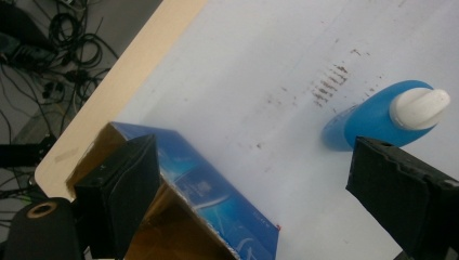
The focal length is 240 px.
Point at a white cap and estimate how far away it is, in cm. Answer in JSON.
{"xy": [418, 105], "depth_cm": 17.9}
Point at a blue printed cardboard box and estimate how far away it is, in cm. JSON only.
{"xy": [241, 231], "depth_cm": 27.7}
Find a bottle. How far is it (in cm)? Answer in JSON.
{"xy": [397, 116], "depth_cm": 18.8}
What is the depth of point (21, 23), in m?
1.24
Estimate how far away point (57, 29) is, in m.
1.33
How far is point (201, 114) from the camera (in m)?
0.42
